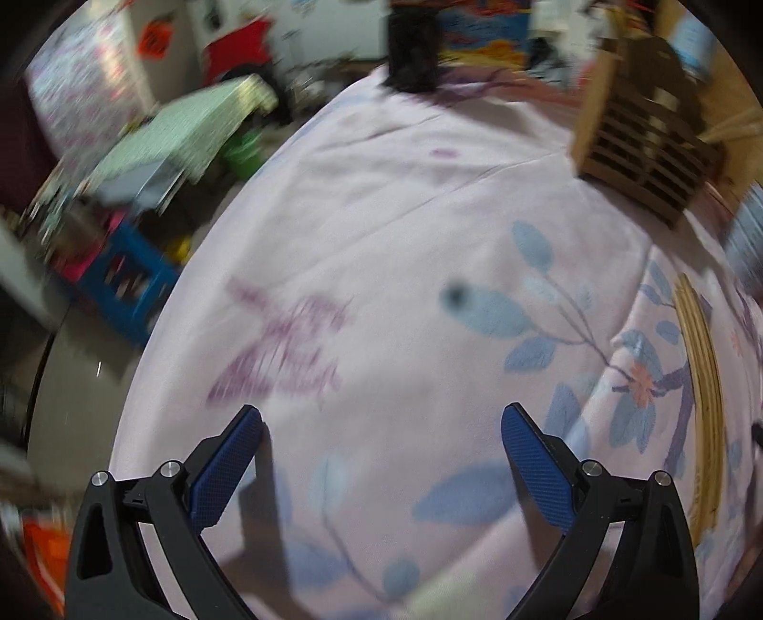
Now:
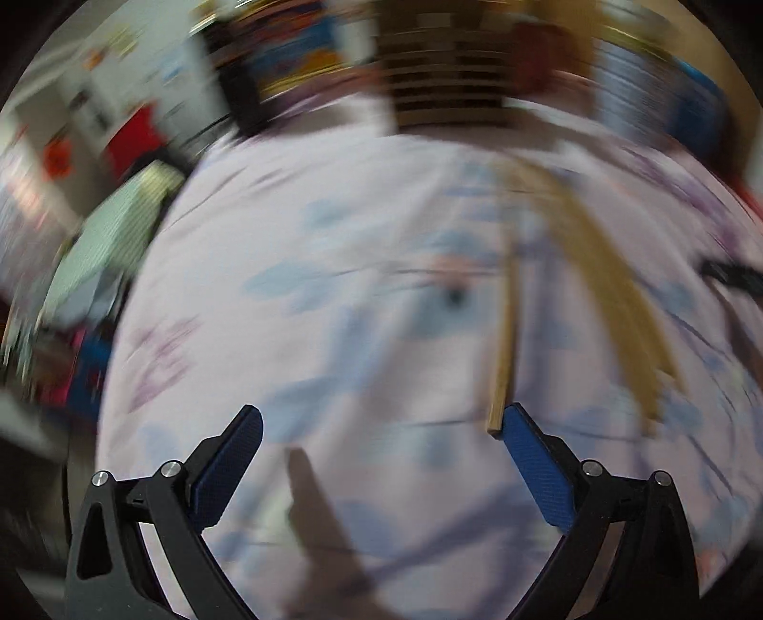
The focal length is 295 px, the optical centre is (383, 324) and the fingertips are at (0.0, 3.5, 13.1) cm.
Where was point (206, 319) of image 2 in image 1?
[361, 314]
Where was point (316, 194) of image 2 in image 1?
[519, 213]
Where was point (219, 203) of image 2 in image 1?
[381, 155]
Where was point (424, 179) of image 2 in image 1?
[620, 256]
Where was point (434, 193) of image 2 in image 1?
[633, 282]
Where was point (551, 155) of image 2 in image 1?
[698, 279]
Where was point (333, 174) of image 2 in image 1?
[533, 197]
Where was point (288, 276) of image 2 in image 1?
[501, 313]
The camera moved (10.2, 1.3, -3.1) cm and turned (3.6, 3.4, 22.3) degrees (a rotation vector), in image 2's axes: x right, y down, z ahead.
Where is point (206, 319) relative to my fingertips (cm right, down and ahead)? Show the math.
In image 1: (361, 314)
Lens distortion: too large to triangulate
Depth by eye ≈ 16.6 cm
Right of the camera ≈ -11.4 cm
Down from the camera ≈ -0.3 cm
From the fingertips = (right, down, depth) − fingertips = (-11.4, -0.3, 16.6) − (0.0, 3.5, 13.1) = (-11.4, -3.8, 3.5) cm
Between the fingers? no
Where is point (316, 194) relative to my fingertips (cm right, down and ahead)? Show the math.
In image 1: (519, 213)
Lens distortion: too large to triangulate
Depth by eye ≈ 21.6 cm
Right of the camera ≈ -5.4 cm
Down from the camera ≈ -10.5 cm
From the fingertips = (right, down, depth) − fingertips = (-5.4, -10.5, 21.6) − (0.0, 3.5, 13.1) = (-5.4, -14.0, 8.5) cm
Between the fingers? no
